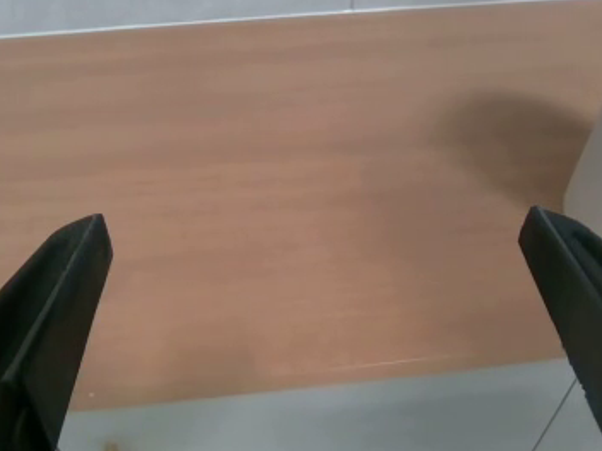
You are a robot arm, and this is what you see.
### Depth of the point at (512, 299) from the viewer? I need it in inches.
roughly 13.7 inches

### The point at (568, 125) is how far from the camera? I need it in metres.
roughly 0.508 metres

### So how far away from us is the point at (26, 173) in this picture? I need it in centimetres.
roughly 43.4 centimetres

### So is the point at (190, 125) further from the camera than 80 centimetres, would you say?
no

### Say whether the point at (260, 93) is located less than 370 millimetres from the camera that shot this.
no

